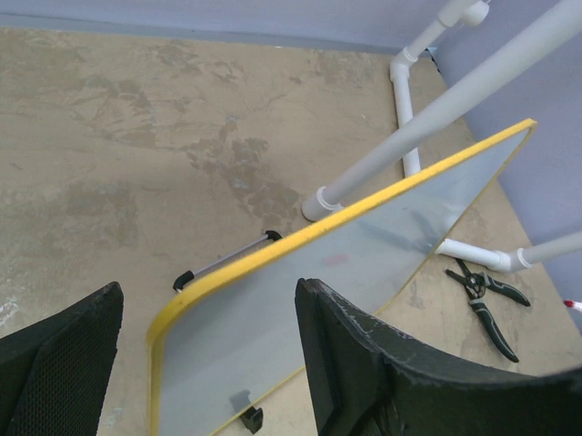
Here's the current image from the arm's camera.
- How far does the arm still need to advance before the fingertips are even with the white pipe seen at (496, 65)?
- about 8.1 inches
- Please say if the white pipe seen at (496, 65) is on the left or right of the tool.
- right
